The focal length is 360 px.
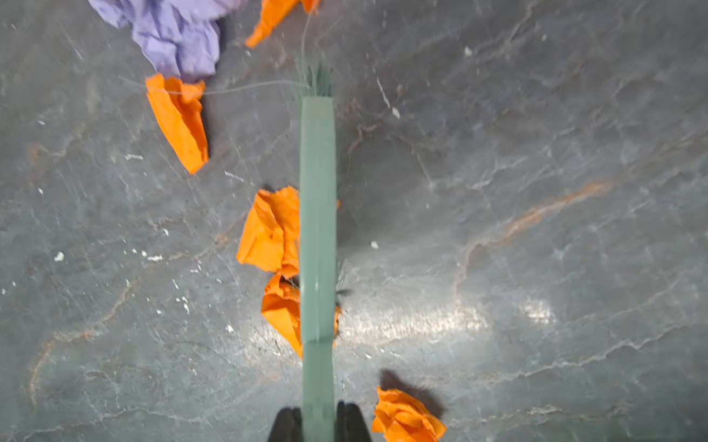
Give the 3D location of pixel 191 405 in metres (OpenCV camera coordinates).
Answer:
(-0.133, 0.140, 0.282)

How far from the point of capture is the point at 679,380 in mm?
218

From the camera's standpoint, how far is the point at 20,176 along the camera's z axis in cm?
27.8

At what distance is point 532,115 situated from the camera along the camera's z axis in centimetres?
20.9

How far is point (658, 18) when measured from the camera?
19.3 cm

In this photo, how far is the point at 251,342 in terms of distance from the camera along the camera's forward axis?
10.35 inches

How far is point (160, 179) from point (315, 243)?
0.213 meters

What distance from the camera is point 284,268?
24.3cm

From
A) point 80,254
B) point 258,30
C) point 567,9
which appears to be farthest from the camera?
point 80,254

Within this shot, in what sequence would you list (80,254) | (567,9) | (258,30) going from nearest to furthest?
(567,9) < (258,30) < (80,254)

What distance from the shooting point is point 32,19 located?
0.833 feet

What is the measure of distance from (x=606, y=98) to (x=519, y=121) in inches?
1.63

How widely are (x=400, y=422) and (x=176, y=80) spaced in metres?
0.256

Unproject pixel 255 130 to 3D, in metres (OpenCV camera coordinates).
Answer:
(-0.068, -0.057, 0.238)

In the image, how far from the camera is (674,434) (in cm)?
22.3

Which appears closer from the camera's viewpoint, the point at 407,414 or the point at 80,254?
the point at 407,414

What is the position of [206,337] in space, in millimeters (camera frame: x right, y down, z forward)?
(-116, 85, 269)

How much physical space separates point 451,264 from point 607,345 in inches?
3.69

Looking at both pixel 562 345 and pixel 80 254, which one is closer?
pixel 562 345

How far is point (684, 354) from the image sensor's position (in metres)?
0.215

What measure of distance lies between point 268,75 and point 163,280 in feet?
0.545

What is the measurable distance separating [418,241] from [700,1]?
0.171 m

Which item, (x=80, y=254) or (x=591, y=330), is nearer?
(x=591, y=330)
